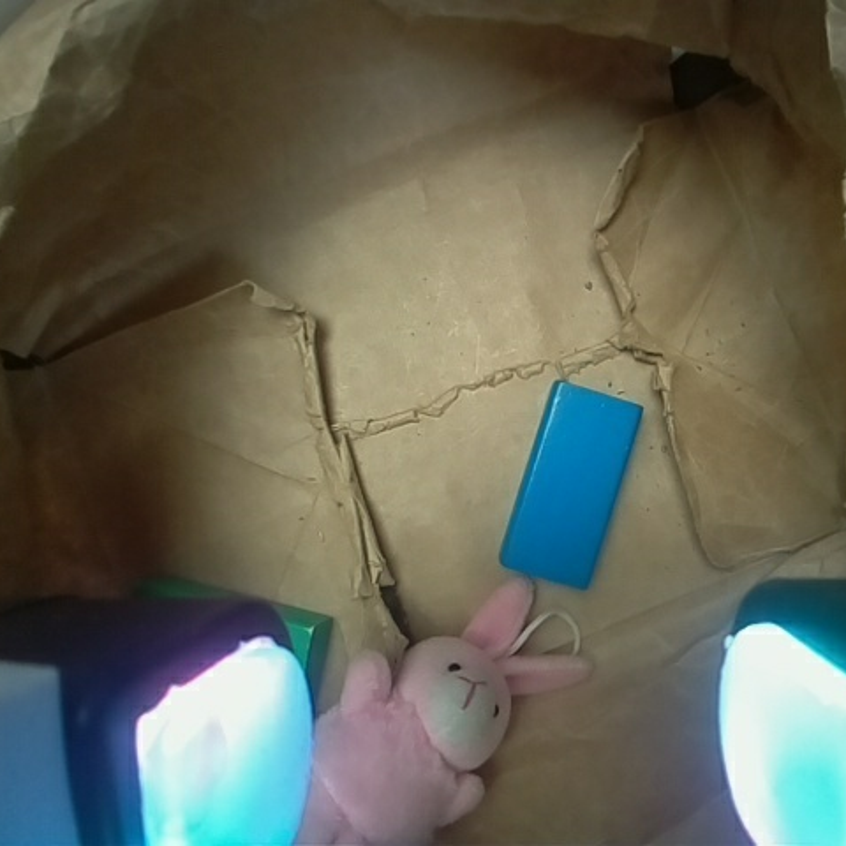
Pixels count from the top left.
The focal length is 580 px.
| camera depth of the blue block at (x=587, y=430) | 183 millimeters |
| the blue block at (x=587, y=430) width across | 29 millimeters |
